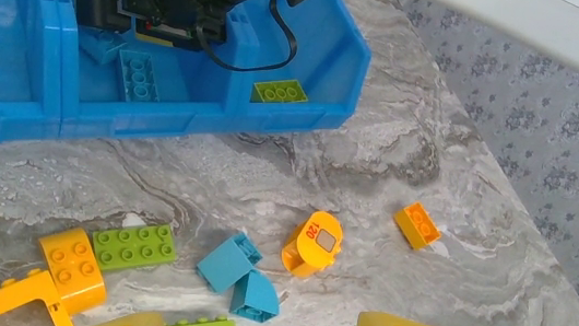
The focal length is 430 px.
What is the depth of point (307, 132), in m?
0.52
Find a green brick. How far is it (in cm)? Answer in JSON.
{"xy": [279, 91], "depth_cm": 49.6}
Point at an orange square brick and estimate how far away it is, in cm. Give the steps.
Pixel: (74, 267)
Opposite edges: (61, 233), (88, 308)
Span in the image = sqrt((88 - 61)^2 + (308 - 233)^2) = 80 px
Physical span: about 5.9 cm
Depth = focal length * physical span / span in the image = 430 * 5.9 / 80 = 31.7 cm
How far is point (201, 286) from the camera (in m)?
0.37
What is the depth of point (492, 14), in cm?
21.0
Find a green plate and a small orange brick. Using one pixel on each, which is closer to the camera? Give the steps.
Green plate: pixel (134, 245), depth: about 34.8 cm
Small orange brick: pixel (416, 224), depth: about 49.2 cm
Compare the depths: 34.8 < 49.2
Closer to the camera: green plate
